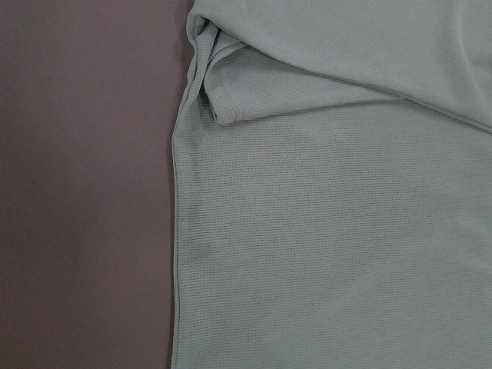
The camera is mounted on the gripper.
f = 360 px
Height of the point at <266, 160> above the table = 0.00 m
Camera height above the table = 0.27 m
